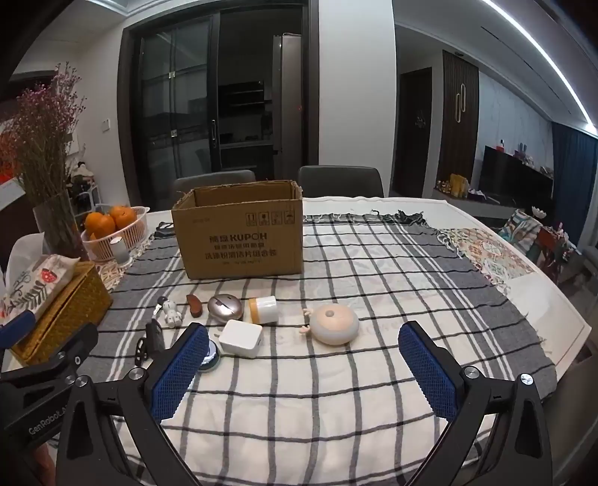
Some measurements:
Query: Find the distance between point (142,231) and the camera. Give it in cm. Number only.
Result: 57.2
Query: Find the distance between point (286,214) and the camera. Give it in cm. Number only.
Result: 37.4
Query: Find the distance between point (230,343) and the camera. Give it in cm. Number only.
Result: 28.1
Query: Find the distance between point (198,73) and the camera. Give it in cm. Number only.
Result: 115.2
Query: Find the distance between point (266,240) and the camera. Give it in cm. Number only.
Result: 39.5
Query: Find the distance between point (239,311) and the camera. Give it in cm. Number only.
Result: 33.6
